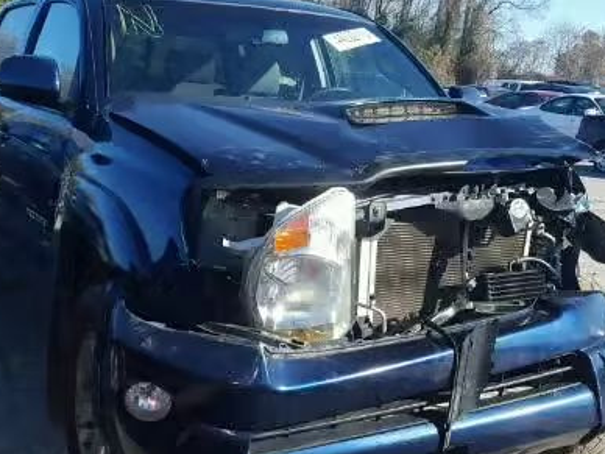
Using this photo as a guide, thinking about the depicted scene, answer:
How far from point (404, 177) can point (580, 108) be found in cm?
2024

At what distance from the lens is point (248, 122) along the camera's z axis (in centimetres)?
352

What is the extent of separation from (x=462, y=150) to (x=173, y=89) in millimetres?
1406

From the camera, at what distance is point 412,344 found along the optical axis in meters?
3.14

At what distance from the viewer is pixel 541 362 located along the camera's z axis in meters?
3.39

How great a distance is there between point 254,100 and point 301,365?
1548 millimetres

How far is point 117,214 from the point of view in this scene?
3.40 metres

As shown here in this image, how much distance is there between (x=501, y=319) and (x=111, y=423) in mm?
1288

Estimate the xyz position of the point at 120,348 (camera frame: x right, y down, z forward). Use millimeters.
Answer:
(-547, 366, 3083)

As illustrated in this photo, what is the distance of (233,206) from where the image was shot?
315 centimetres

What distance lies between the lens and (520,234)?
12.2 ft

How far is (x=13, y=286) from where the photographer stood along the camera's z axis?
6945mm

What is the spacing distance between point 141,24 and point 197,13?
1.03 ft

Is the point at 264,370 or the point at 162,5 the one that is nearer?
the point at 264,370

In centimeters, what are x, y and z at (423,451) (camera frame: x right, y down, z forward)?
(36, 68, 310)

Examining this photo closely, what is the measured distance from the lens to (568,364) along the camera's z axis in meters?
3.45

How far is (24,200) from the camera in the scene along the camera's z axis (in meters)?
4.58

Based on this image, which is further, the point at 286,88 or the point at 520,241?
the point at 286,88

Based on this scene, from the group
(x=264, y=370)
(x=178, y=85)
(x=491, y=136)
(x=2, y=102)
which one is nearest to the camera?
(x=264, y=370)

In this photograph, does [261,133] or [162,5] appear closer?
[261,133]

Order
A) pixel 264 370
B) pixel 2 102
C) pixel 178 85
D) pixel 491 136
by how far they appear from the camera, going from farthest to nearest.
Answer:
pixel 2 102 → pixel 178 85 → pixel 491 136 → pixel 264 370

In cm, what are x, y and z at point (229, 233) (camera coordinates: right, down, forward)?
(-22, 2, 314)

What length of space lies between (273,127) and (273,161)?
33 cm
